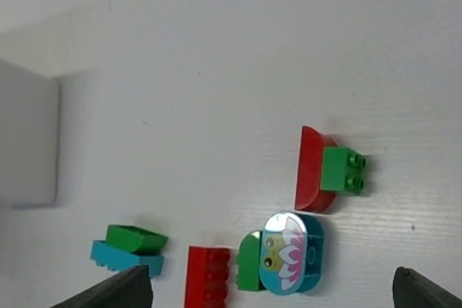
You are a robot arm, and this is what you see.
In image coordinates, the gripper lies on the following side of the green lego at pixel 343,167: left.
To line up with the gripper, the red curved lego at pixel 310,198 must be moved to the left in this image.
